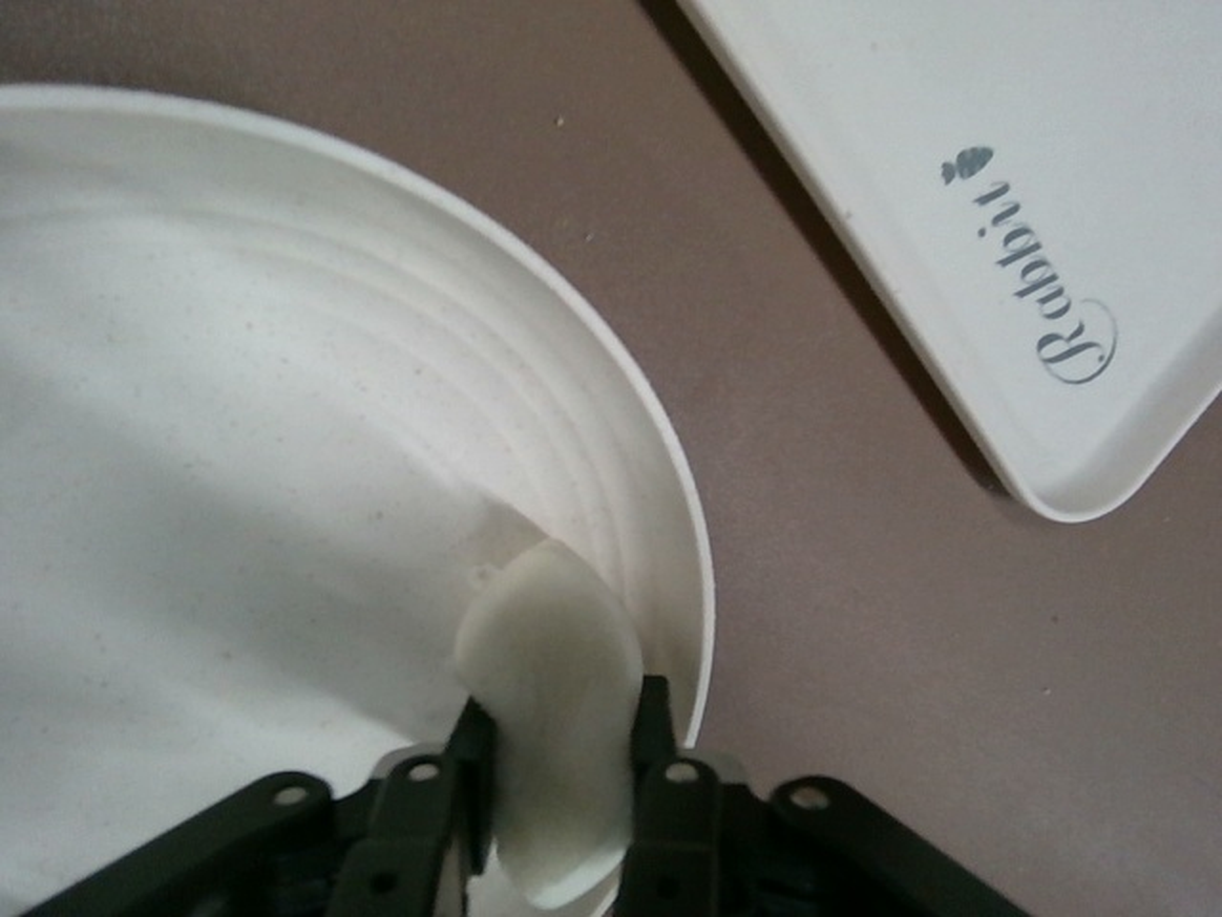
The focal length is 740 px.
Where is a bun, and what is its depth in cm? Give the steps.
Location: (550, 725)
Edge pixels: (523, 552), (598, 882)
Span in pixels = √((598 − 523)² + (882 − 552)²) = 338 px
Physical span ≈ 6.3 cm
Distance = focal length × physical span ÷ span in pixels = 740 × 6.3 ÷ 338 = 13.8 cm
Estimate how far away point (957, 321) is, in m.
0.199
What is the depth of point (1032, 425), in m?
0.217
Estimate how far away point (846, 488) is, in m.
0.200
